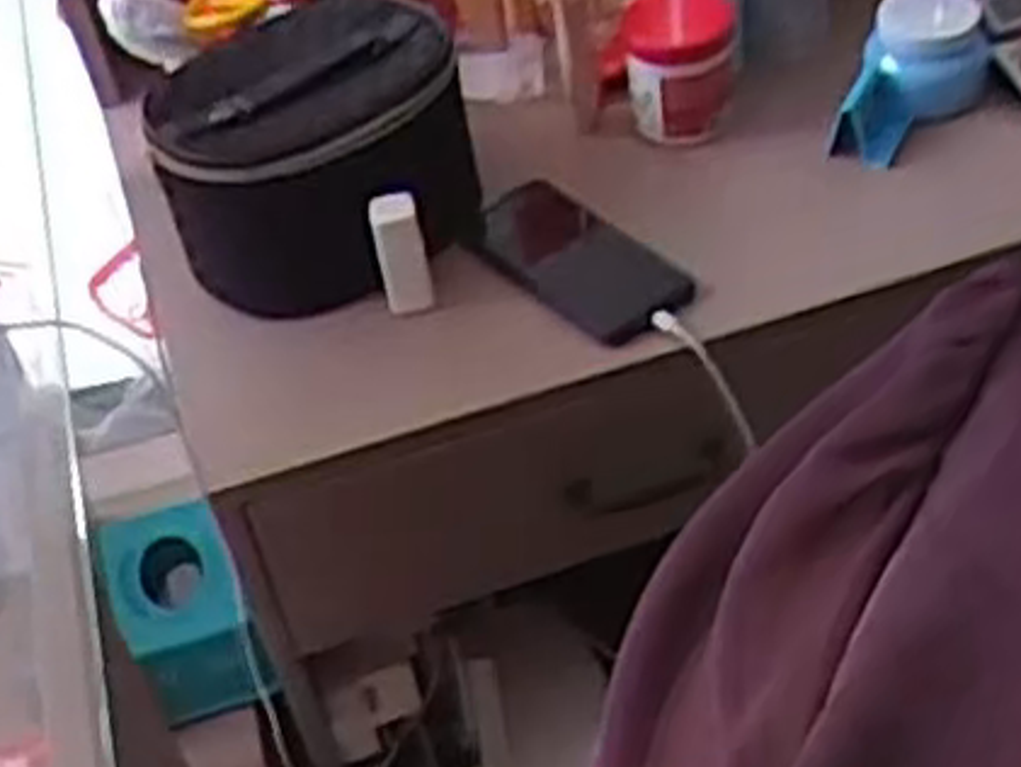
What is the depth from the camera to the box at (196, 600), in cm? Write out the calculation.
Edges: (143, 511), (218, 715)
Physical span parallel to the image plane ≈ 16.3 cm
Span in the image = √((218 - 143)² + (715 - 511)²) = 217 px
Focal length ≈ 1600 px
Distance from the camera = focal length · physical span / span in the image = 1600 · 16.3 / 217 = 120.2 cm
